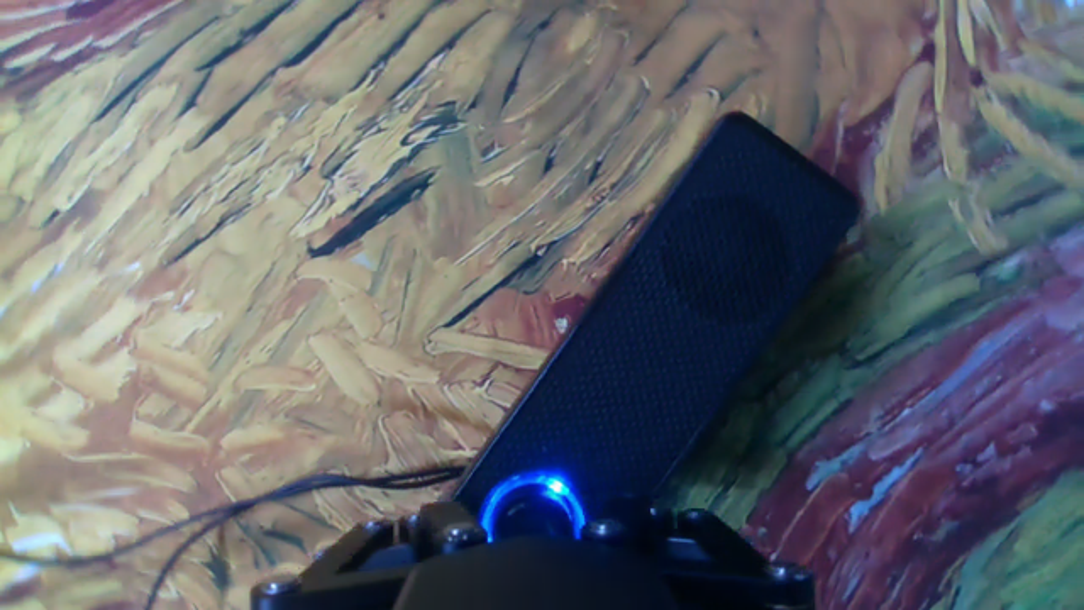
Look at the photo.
From the image, the width of the speaker at (x=732, y=251) is estimated at 0.058 metres.
Measured end to end, the speaker at (x=732, y=251) is approximately 0.148 metres.
From the viewpoint of this photo, the speaker at (x=732, y=251) is 0.261 metres away.
